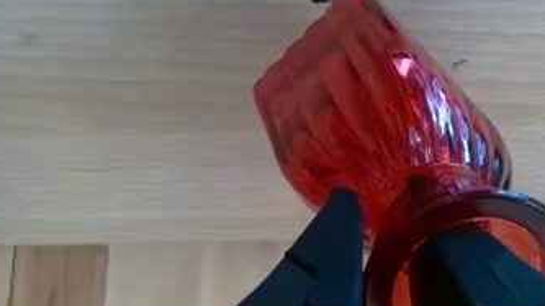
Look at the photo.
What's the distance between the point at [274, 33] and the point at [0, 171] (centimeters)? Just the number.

11.8

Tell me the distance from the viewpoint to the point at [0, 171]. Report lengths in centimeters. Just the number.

21.8

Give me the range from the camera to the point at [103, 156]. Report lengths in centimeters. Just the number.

21.5

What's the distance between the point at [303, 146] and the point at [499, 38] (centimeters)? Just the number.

11.2

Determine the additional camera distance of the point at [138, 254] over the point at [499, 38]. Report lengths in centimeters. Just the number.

5.4

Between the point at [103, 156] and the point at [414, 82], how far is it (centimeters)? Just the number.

13.5

